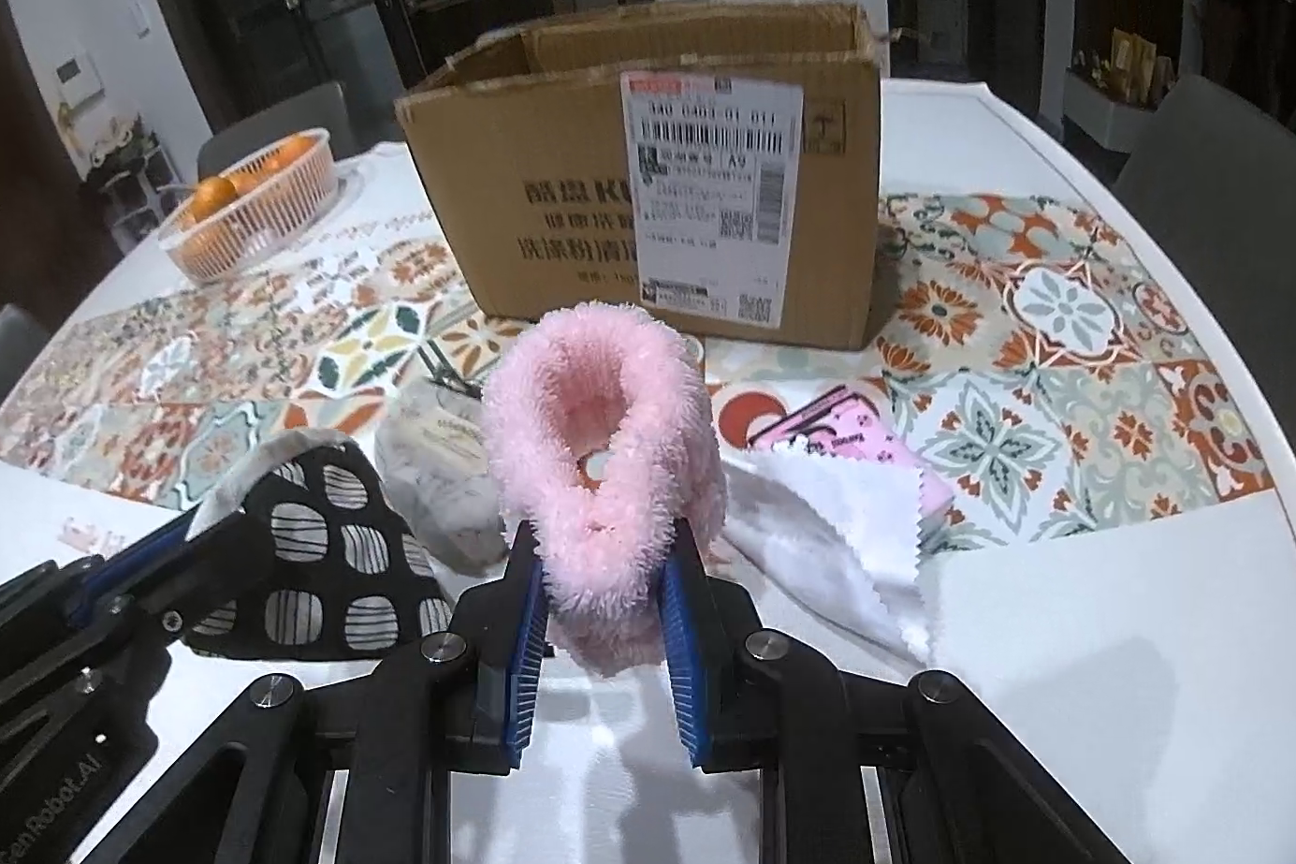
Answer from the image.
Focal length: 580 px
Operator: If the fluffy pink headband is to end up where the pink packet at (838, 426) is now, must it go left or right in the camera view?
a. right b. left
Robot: a
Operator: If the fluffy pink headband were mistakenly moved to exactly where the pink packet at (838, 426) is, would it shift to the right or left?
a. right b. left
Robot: a
